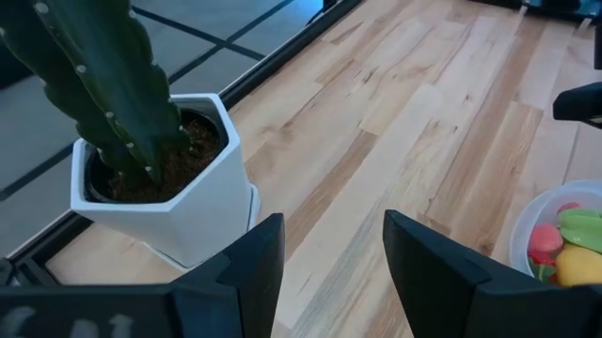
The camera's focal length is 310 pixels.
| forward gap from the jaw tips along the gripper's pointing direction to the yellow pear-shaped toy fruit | 14.1 centimeters |
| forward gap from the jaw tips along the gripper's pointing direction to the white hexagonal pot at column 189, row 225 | 11.5 centimeters |
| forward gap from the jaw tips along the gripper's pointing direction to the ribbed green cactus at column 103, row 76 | 8.2 centimeters |
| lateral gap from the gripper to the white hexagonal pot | Left 10.2 centimeters |
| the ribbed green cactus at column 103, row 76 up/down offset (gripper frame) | Up 4.8 centimeters |
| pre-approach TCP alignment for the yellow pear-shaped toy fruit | Right 24.4 centimeters, down 11.7 centimeters |
